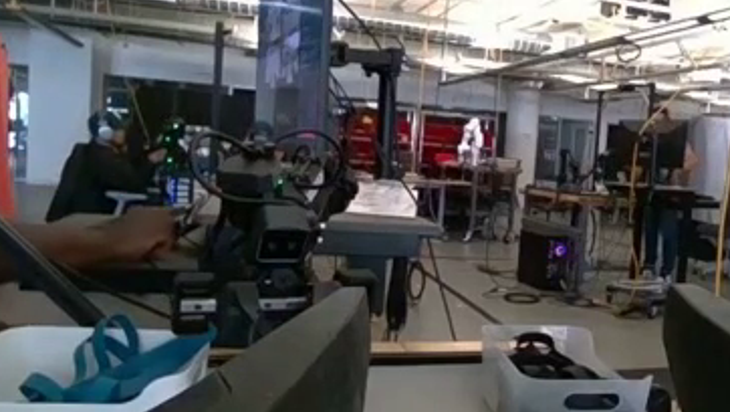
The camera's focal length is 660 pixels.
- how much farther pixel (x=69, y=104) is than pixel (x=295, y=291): 4.39 metres
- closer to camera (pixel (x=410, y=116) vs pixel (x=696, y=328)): pixel (x=696, y=328)
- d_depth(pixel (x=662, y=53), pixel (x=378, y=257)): 3.58 metres
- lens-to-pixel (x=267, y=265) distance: 0.63 metres
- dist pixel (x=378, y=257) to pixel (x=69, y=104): 4.36 metres
